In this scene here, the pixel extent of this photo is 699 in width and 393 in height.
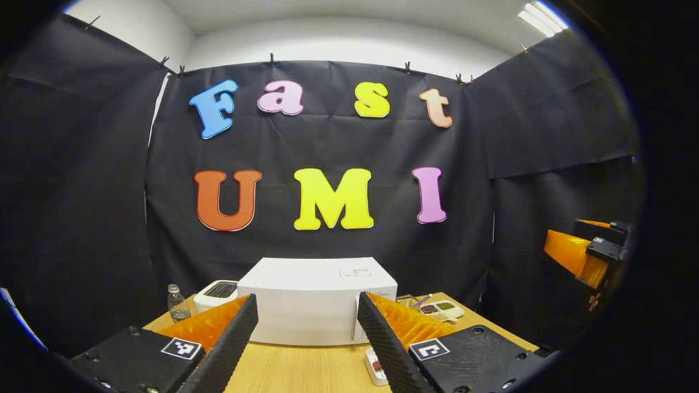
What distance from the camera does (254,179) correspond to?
86.9cm

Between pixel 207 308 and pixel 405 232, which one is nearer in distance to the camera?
pixel 207 308

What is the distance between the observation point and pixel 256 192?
0.865 m

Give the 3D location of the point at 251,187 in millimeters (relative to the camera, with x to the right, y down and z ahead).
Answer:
(-405, -44, 861)

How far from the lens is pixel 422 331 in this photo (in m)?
0.091

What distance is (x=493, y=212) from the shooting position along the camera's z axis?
1.031 m

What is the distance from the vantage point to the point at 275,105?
91.8 cm

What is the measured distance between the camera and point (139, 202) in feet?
2.028

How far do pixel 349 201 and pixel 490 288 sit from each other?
0.956 meters

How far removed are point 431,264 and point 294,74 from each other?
4.101 feet

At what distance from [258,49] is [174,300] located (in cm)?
142.0

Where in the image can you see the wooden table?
(293, 389)

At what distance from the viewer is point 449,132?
105.7cm

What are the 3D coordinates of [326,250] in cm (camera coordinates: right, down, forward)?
(-9.0, 25.9, 90.3)

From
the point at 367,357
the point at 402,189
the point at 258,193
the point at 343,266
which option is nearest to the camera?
the point at 367,357

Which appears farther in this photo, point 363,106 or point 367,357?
point 363,106

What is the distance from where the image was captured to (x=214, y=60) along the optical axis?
0.900 meters

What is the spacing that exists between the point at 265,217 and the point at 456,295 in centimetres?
104.4
